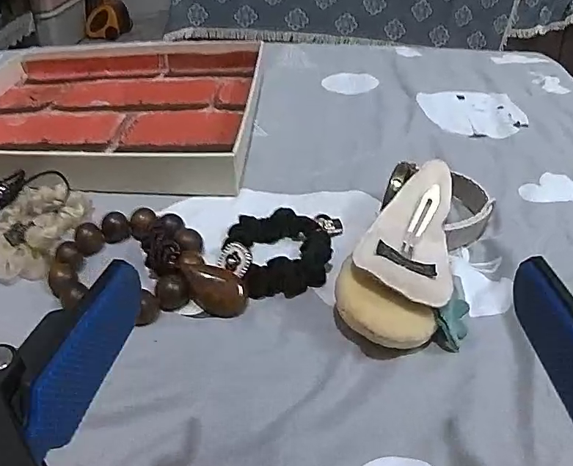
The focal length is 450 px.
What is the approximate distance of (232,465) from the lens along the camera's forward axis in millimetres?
175

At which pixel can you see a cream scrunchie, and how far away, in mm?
[34, 228], 253 mm

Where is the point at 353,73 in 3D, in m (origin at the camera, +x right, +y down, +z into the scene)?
(0.074, -0.175, 0.477)

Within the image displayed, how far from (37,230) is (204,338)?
0.125 meters

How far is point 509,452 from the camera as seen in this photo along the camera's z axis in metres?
0.167

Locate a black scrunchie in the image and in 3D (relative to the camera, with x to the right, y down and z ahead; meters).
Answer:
(281,266), at (-0.003, 0.018, 0.250)

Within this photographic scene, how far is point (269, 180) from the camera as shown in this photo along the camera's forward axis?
1.097ft

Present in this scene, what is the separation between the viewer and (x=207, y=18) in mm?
1449

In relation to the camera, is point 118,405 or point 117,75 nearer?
point 118,405

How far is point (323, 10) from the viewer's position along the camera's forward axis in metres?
1.433

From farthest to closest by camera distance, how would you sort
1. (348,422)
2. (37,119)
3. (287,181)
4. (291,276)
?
(37,119), (287,181), (291,276), (348,422)

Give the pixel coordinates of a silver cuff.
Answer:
(469, 206)

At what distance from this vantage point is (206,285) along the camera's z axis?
23.9cm

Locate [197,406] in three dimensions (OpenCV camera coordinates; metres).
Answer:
(-0.041, 0.082, 0.198)

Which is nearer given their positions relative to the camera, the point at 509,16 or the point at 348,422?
the point at 348,422

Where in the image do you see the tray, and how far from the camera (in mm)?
(89, 162), 305 mm

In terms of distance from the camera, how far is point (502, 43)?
1.487 m

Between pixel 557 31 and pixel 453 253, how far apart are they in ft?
5.627

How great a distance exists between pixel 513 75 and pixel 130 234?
1.463 ft

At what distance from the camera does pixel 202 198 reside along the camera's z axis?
0.320 metres

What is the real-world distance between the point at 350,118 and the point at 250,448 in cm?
30.4

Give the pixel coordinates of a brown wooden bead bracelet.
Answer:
(148, 257)
